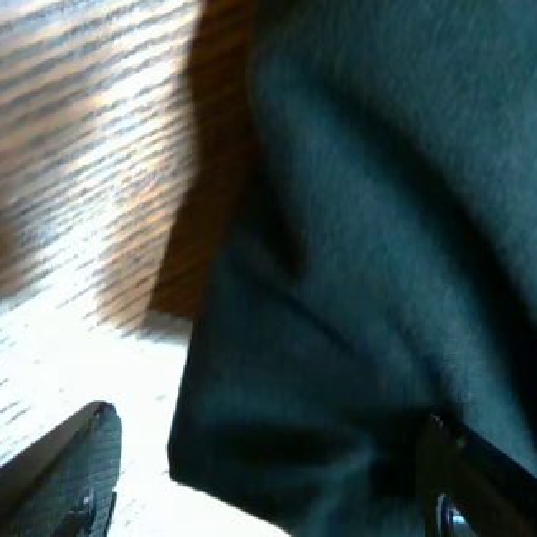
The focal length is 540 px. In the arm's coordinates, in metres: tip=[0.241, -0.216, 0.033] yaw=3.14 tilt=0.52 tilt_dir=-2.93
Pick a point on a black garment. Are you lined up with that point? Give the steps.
Black garment: at (519, 192)
Where the gripper would land: (247, 406)
Error right in the picture ≈ 0.036 m
Error up in the picture ≈ 0.043 m
Picture right, in the arm's axes = (cos(yaw), sin(yaw)) = (cos(3.14), sin(3.14)) = (-1.000, 0.002)
Picture up, in the arm's axes = (-sin(yaw), cos(yaw)) = (-0.002, -1.000)
Move = error right × picture right + error up × picture up = 0.036 × (-1.000, 0.002) + 0.043 × (-0.002, -1.000) = (-0.036, -0.043) m
Goal = tip + move = (0.241, -0.216) + (-0.036, -0.043) = (0.205, -0.259) m
Distance to move = √((-0.036)² + (-0.043)²) = 0.056 m
Lined up (within 0.02 m)? 0.056 ≥ 0.02, so no
